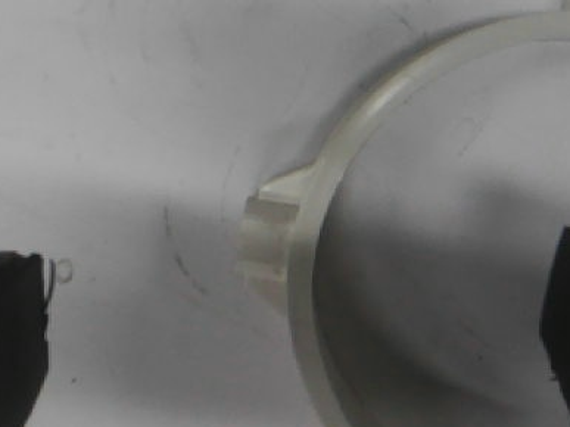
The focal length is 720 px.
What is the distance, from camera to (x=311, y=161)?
171mm

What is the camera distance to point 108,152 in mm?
172

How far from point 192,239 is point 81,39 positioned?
0.176ft

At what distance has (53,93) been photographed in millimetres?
170

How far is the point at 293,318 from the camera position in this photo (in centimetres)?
16.0

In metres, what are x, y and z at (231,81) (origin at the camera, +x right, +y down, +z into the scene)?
(-0.012, -0.031, 0.168)

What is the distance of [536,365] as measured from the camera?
17.8 cm

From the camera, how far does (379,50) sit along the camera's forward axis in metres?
0.166

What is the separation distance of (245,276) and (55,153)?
5.3 cm

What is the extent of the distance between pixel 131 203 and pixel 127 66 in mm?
32

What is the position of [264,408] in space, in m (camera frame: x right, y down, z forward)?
(-0.005, 0.047, 0.182)

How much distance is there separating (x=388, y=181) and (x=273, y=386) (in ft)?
0.186

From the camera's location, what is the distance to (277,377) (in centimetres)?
18.1

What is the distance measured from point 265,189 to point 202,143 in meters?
0.019

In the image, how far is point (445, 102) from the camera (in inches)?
6.61

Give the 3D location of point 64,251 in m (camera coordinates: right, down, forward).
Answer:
(-0.053, 0.009, 0.177)

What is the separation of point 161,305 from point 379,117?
0.228 ft

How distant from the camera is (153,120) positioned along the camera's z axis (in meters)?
0.170
